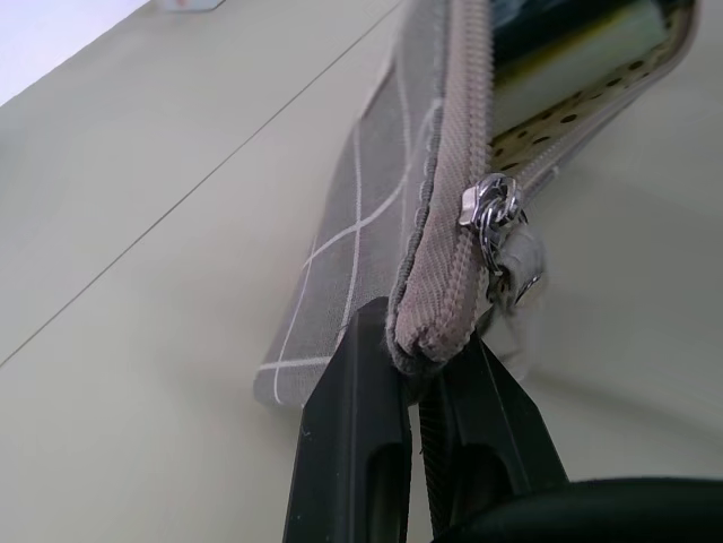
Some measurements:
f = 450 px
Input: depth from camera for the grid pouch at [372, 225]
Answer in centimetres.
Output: 15
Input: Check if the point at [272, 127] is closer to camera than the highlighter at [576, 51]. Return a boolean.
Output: False
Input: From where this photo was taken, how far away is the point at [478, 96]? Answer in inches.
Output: 3
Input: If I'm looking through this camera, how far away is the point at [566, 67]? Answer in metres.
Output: 0.14
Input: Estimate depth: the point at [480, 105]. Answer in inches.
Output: 3
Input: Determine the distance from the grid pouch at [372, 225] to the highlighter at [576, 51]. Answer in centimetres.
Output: 8
